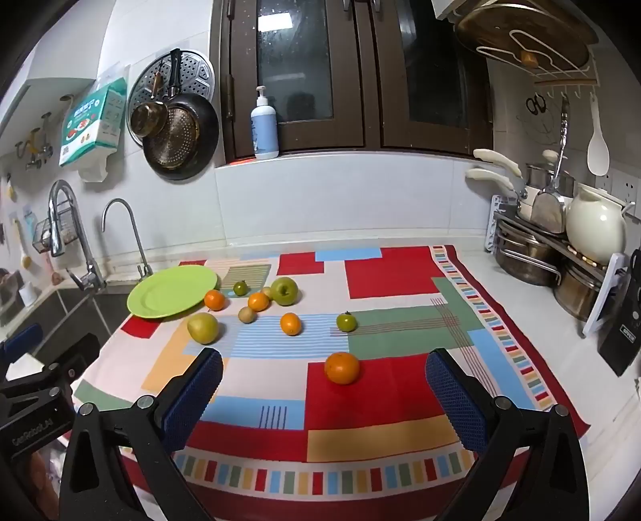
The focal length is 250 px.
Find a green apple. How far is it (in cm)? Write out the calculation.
Position in the image: (283, 288)
Opposite edges: (284, 277), (284, 305)
Size in the image = 305 - 277 = 28 px
Actual size ≈ 4.8 cm
Depth = focal length * actual size / size in the image = 250 * 4.8 / 28 = 42.9 cm
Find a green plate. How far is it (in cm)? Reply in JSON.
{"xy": [170, 291], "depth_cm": 47.3}
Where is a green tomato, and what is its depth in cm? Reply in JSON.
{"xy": [345, 321], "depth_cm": 35.2}
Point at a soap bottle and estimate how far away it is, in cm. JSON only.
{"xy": [263, 116], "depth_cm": 46.3}
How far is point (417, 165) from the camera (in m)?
0.52
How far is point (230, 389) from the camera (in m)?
0.27
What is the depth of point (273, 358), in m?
0.32
